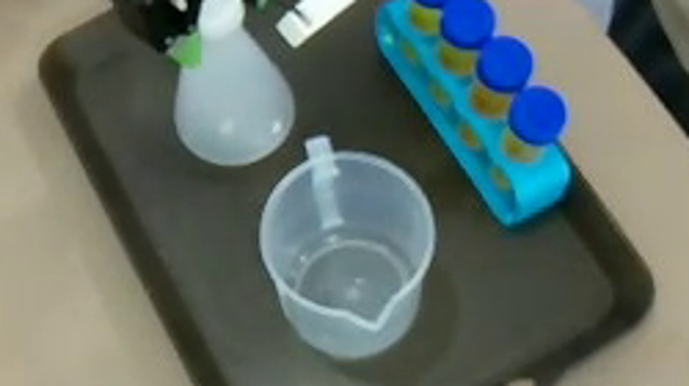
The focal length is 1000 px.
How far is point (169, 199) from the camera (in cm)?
69.1
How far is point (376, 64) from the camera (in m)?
0.714
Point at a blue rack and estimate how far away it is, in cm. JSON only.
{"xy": [516, 191], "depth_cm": 60.4}
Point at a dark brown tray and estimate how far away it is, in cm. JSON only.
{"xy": [530, 299], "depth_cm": 63.2}
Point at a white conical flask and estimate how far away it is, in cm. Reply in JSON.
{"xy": [235, 100], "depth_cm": 63.9}
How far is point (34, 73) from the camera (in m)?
0.753
